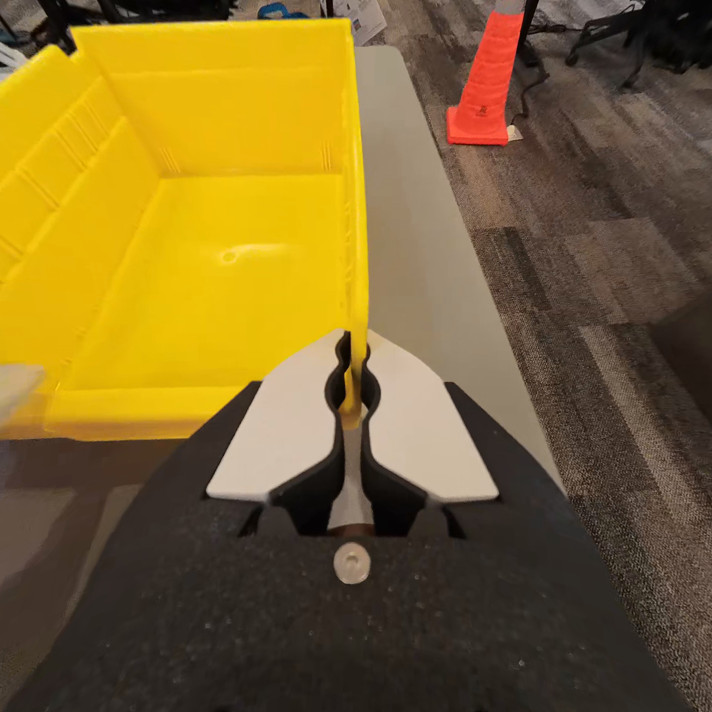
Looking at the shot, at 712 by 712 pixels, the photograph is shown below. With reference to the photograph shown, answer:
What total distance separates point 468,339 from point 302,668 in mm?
201

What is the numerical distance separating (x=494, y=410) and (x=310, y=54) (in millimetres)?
302

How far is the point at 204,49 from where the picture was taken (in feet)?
0.760

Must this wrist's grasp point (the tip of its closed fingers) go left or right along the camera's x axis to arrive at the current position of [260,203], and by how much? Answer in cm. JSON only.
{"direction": "left", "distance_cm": 9.0}

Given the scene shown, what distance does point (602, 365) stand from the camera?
3.089ft

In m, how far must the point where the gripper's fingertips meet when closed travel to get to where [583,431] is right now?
0.986

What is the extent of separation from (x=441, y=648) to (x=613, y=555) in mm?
1008

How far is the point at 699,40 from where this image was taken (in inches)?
70.61

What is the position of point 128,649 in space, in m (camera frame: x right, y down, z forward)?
(-0.031, 0.040, 0.040)

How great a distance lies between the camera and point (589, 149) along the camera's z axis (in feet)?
4.794

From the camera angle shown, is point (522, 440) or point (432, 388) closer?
point (432, 388)

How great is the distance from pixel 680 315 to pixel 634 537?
2.174ft

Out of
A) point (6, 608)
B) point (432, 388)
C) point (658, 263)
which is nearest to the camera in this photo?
point (432, 388)

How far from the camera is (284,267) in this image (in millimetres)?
242

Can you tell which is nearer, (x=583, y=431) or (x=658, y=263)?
(x=583, y=431)

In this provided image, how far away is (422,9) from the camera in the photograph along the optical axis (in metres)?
2.377

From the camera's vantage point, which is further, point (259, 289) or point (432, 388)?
point (259, 289)

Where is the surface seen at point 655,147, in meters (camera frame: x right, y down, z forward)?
(1.453, -1.012, 1.451)

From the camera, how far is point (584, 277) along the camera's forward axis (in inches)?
43.39

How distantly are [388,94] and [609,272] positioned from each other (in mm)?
1158

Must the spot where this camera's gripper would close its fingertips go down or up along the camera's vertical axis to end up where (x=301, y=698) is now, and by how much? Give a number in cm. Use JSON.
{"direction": "down", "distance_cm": 5.2}

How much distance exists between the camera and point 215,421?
0.263ft

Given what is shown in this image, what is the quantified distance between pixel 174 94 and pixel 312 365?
304mm

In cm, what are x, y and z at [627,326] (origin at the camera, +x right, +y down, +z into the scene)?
(91.0, -9.8, 100.2)

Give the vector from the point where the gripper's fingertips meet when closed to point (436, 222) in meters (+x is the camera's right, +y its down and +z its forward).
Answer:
(0.074, -0.111, 0.127)

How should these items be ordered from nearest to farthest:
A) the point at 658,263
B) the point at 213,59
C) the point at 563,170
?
the point at 213,59 < the point at 658,263 < the point at 563,170

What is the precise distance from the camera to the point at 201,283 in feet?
0.779
